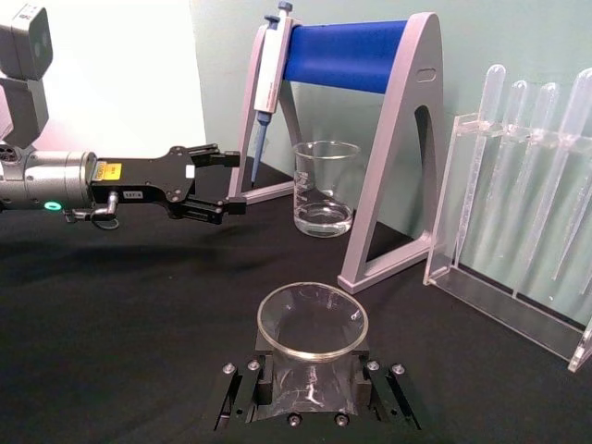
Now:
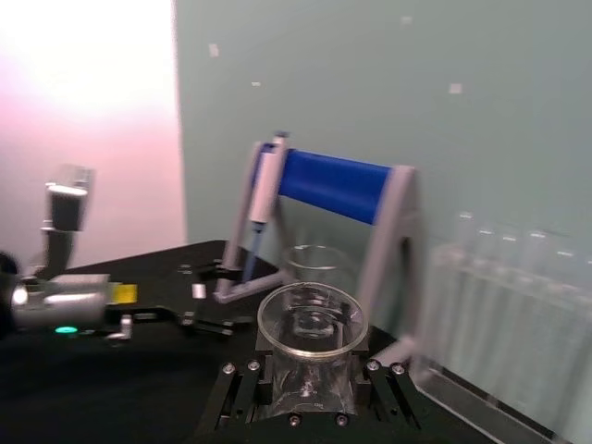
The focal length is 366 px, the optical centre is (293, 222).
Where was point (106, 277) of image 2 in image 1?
[89, 152]
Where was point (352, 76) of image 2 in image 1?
out of view
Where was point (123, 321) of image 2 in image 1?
[109, 199]
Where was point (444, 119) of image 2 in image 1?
out of view
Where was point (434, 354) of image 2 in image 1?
[455, 250]
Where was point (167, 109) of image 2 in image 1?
[178, 15]
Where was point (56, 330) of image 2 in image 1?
[44, 207]
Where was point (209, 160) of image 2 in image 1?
[223, 68]
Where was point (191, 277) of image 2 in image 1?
[184, 159]
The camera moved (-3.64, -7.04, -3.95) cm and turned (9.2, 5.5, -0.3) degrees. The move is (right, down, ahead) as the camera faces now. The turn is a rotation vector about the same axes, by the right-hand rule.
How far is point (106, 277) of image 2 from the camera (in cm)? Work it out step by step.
In image 1: (89, 152)
Lens distortion: small
Corrected for the turn = (89, 152) rotated by (-9.2, -5.5, 0.3) degrees = (45, 208)
Parallax in y = 208 - 277 = -69 px
Pixels from centre = 208 - 222 = -14 px
Depth = (focal length × move down - pixels from centre × move ahead) / parallax = (366 × (-7.04) - (-14) × (-3.95)) / (-69) = (-2576.64 - 55.3) / (-69) = -2631.94 / (-69) = 38.1 cm
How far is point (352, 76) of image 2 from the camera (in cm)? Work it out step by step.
In image 1: out of view, so can't triangulate
Depth by eye ≈ 54.1 cm
